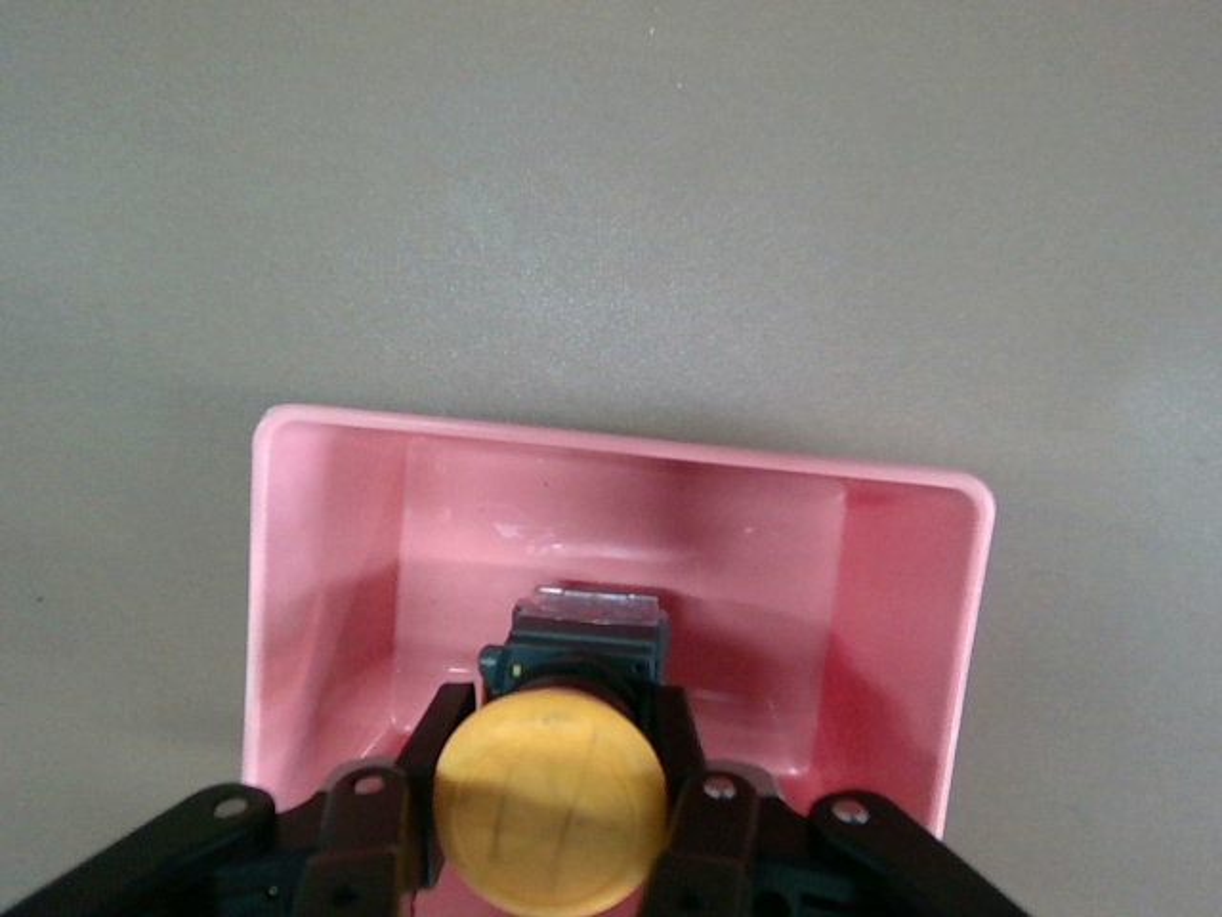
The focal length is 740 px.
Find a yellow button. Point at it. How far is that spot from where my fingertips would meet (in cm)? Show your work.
Where the fingertips would meet: pixel (567, 730), depth ≈ 16.4 cm
Yellow button: pixel (548, 791), depth ≈ 11.8 cm
Ahead = object depth − fingertip depth = 11.8 − 16.4 = -4.6 cm
Right of the fingertips ≈ 0.0 cm
Down from the fingertips ≈ -0.7 cm
Distance = √(ahead² + right² + down²) = √((-4.6)² + 0.0² + (-0.7)²) = 4.7 cm
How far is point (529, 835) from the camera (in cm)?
11.8
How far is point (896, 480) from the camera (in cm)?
15.8
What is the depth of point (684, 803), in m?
0.111
